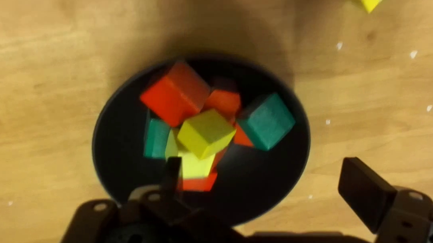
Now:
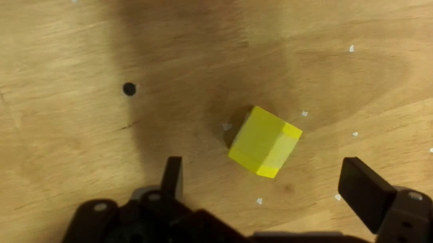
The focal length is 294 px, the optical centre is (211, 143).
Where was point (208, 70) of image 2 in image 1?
out of view
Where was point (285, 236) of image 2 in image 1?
on the gripper
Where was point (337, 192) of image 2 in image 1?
[413, 50]
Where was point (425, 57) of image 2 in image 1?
out of view
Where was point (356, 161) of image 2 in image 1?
on the gripper
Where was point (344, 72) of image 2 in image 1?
out of view
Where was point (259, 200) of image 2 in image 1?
[338, 46]
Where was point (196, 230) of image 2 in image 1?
on the gripper
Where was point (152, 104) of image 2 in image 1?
out of view
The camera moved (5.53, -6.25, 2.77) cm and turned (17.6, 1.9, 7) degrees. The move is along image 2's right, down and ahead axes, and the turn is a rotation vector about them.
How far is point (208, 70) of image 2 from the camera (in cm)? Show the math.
Match in image 1: out of view, so can't triangulate
Depth: about 20.9 cm
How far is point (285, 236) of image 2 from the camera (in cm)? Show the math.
Match in image 1: it moves with the camera, so can't triangulate
Depth: about 9.6 cm
